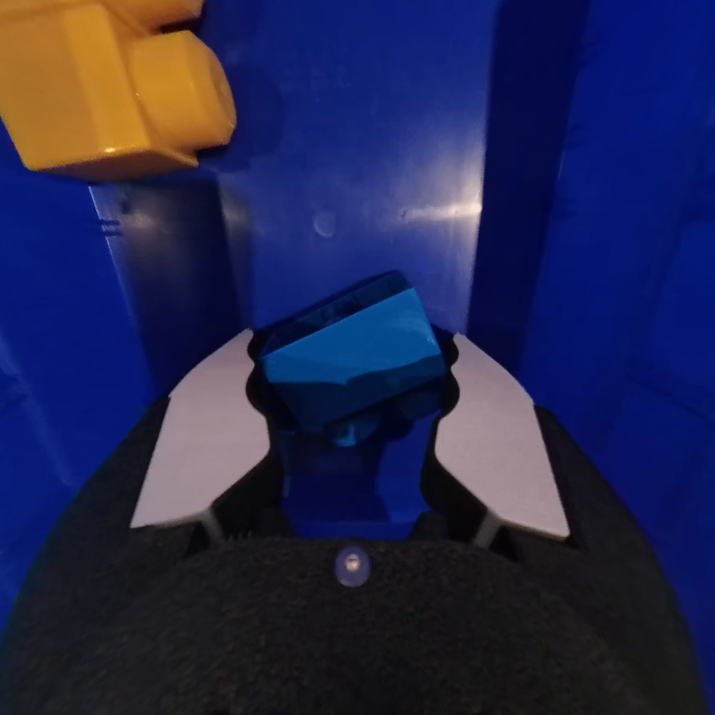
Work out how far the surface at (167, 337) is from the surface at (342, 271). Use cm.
8.8 centimeters
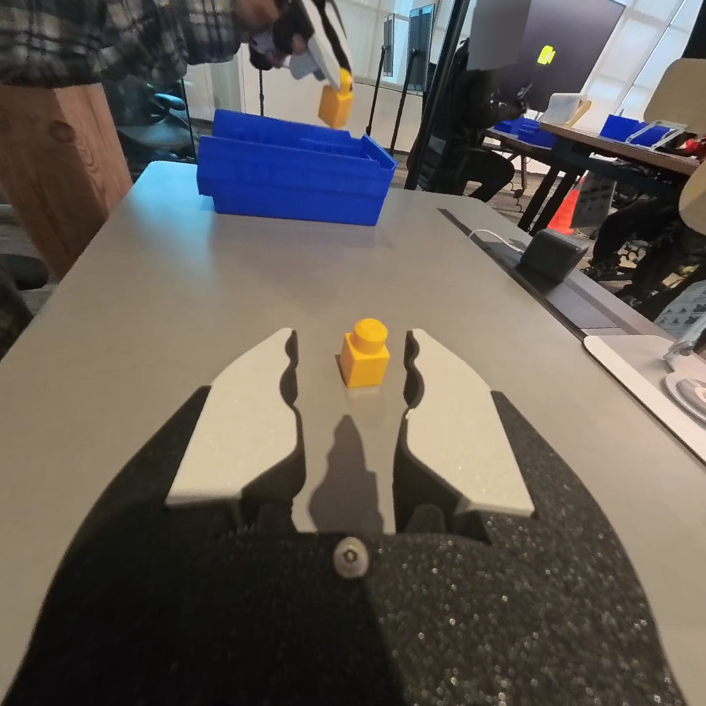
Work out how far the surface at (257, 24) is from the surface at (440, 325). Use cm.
43.8 centimeters
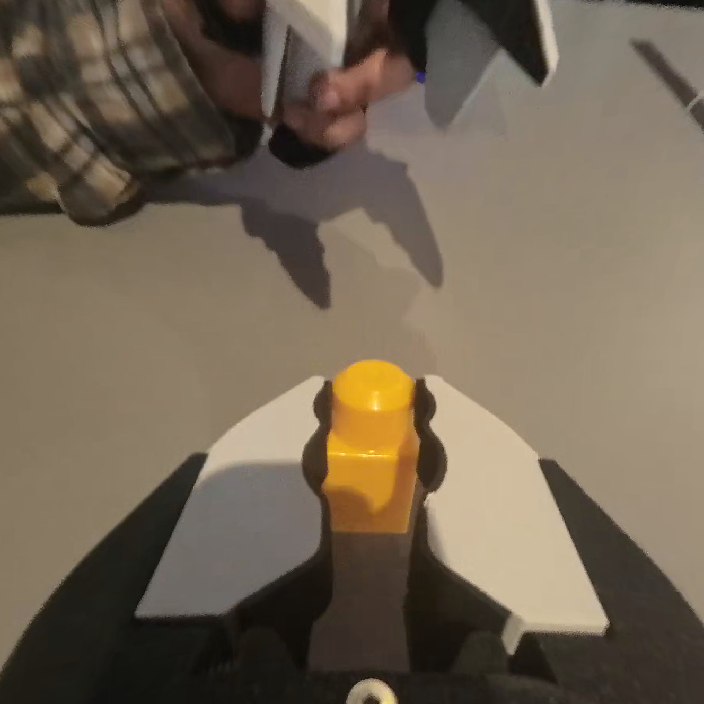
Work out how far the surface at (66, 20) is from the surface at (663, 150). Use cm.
40.6 centimeters
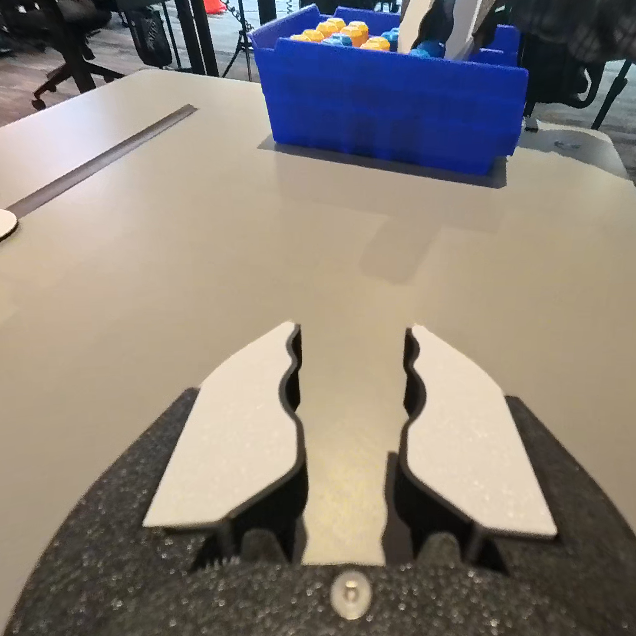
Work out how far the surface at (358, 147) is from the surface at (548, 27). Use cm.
26.5 centimeters
